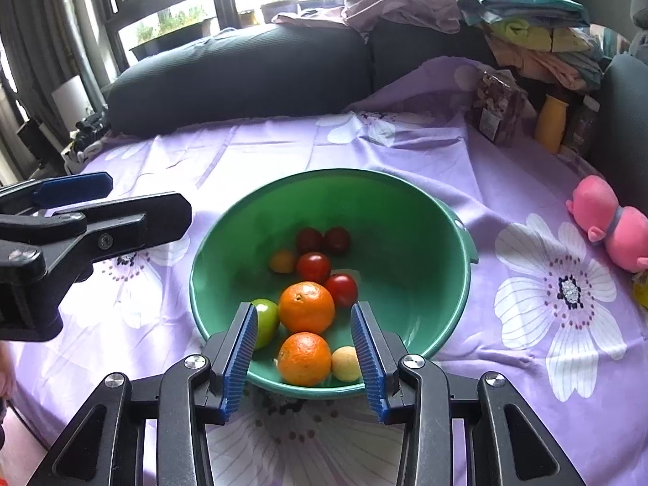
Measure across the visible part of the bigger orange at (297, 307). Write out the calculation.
Physical size ≈ 4.4 cm
Edge pixels: (278, 307), (334, 307)
Size in pixels = 334 - 278 = 56 px
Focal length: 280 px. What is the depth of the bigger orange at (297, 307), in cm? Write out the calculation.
Distance = focal length × physical size / size in pixels = 280 × 4.4 / 56 = 22.0 cm
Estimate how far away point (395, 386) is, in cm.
7.1
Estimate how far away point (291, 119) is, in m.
0.54
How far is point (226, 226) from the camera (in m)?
0.24
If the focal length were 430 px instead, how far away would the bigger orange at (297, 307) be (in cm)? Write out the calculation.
Distance = focal length × physical size / size in pixels = 430 × 4.4 / 56 = 33.8 cm
